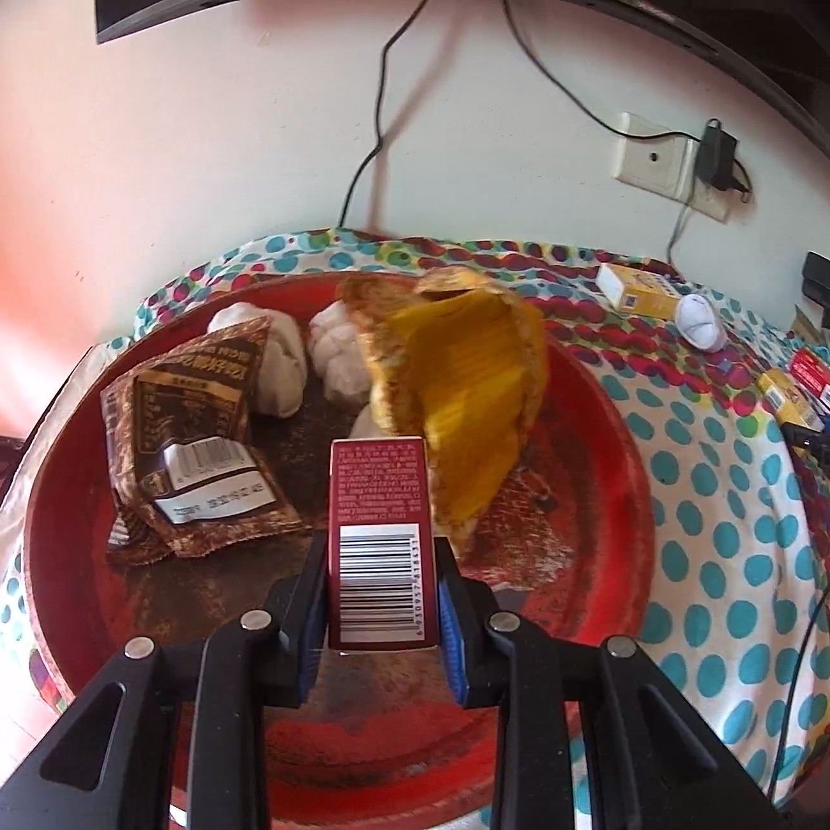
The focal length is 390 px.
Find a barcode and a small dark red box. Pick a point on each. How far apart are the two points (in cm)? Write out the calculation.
Barcode: pixel (380, 557), depth ≈ 9.8 cm
Small dark red box: pixel (380, 514), depth ≈ 10.4 cm
Gap across the image ≈ 1.0 cm
Depth gap = 10.4 - 9.8 = 0.6 cm
Distance = √(gap across the image² + depth gap²) = √(1.0² + 0.6²) = 1.2 cm
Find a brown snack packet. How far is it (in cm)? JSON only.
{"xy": [192, 491], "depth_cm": 14.0}
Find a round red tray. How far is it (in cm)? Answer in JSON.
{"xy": [380, 750], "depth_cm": 12.2}
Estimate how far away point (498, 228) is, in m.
0.382
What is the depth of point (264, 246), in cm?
39.1
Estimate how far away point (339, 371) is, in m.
0.223
